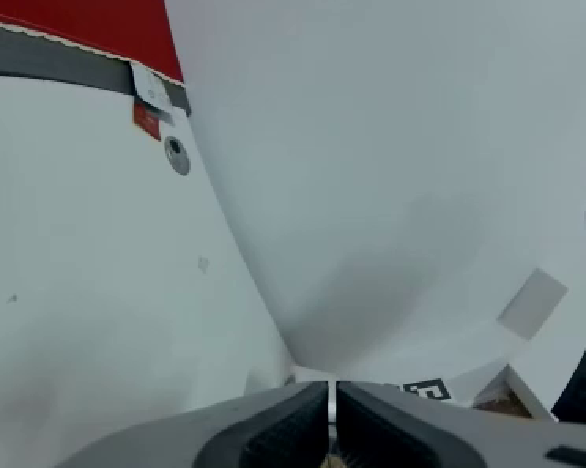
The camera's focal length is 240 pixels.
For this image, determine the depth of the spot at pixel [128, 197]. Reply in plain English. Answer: The camera's distance to the spot at pixel [128, 197] comes out to 23.1 cm.
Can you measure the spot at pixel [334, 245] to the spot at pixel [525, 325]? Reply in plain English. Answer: The spot at pixel [334, 245] and the spot at pixel [525, 325] are 67.0 cm apart.
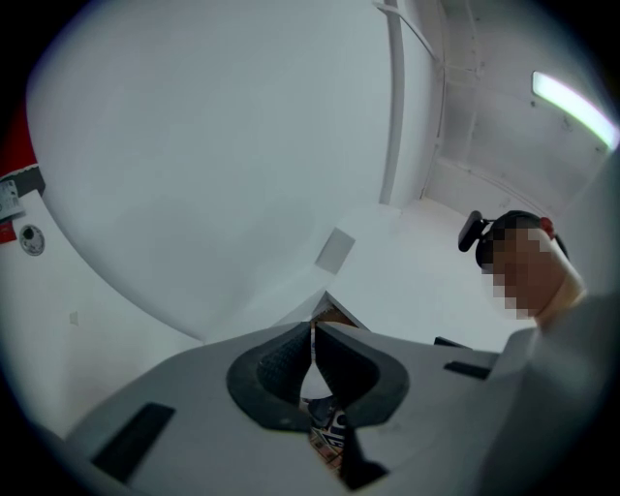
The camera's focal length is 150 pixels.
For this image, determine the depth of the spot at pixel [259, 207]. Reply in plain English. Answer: The camera's distance to the spot at pixel [259, 207] comes out to 43.7 cm.
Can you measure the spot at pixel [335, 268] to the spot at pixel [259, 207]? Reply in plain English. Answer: The spot at pixel [335, 268] and the spot at pixel [259, 207] are 47.2 cm apart.
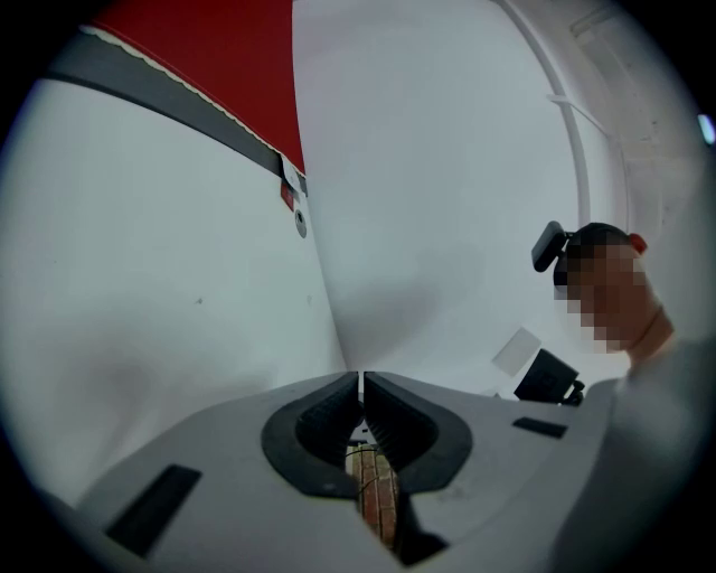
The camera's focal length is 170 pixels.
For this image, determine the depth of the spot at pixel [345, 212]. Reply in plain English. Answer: The camera's distance to the spot at pixel [345, 212] comes out to 46.4 cm.
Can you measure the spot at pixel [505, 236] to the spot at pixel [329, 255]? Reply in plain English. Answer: The spot at pixel [505, 236] and the spot at pixel [329, 255] are 63.3 cm apart.
